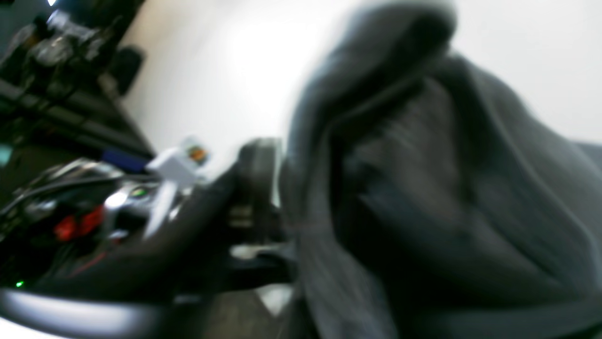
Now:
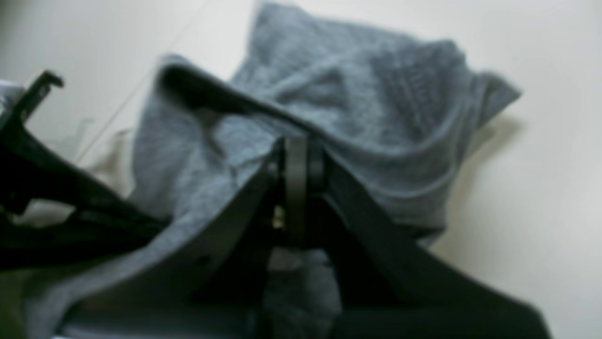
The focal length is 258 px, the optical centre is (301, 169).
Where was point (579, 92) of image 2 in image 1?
[597, 51]
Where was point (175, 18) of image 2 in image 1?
[297, 81]
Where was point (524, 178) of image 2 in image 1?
[569, 110]
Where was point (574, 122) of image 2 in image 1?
[598, 69]
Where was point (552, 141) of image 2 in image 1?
[585, 84]
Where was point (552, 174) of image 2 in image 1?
[589, 103]
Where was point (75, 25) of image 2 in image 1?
[230, 101]
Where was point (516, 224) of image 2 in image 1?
[571, 138]
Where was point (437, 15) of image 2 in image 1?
[481, 33]
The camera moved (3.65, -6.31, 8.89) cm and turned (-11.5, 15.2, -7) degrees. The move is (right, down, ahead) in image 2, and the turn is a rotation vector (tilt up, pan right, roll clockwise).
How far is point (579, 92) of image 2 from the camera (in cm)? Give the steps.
Match in image 1: (597, 51)
Lens distortion: too large to triangulate
Depth ≈ 12.1 cm
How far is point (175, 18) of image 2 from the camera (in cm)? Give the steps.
Match in image 1: (297, 81)
Lens distortion: small
Without the rotation = (297, 81) rotated by (11.5, -15.2, 7) degrees = (239, 9)
Shift in x = 239 - 175 = 64 px
Pixels from centre = 239 - 301 = -62 px
Depth = (focal length · move right - pixels from centre · move ahead) / shift = (258 · 3.65 - (-62) · 8.89) / 64 = (941.7 - (-551.18)) / 64 = 1492.88 / 64 = 23.3 cm
